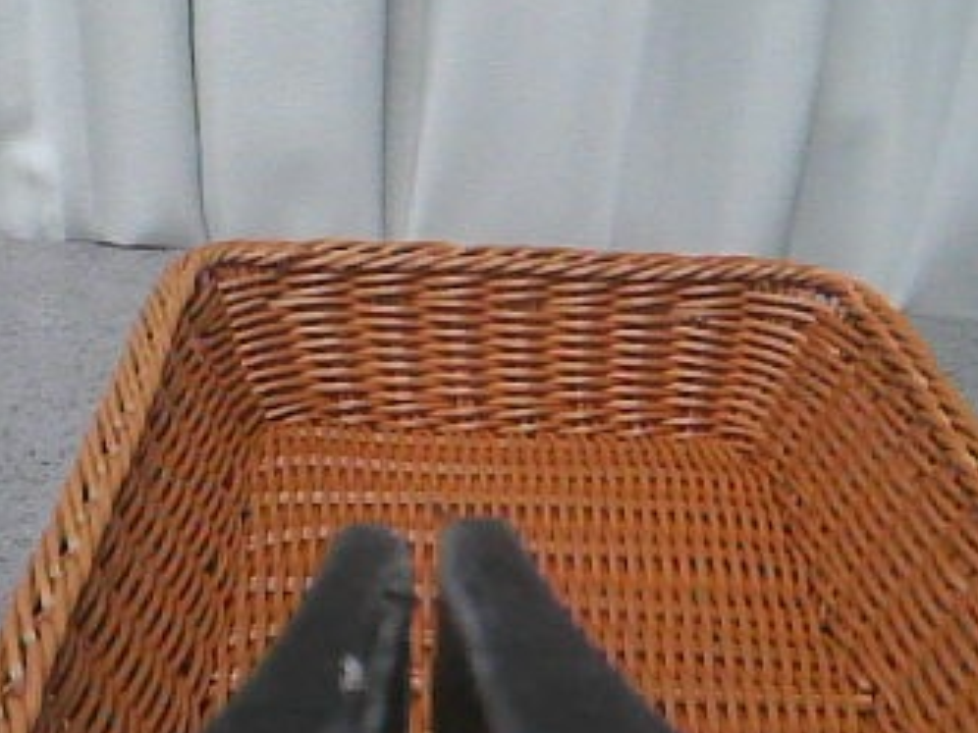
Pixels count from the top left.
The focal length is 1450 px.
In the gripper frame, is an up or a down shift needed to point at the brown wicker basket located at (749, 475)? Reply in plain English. Shift down.
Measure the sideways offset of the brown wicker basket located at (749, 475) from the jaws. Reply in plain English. Estimate: 113 mm right.
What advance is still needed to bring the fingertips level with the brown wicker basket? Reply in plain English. 327 mm forward.
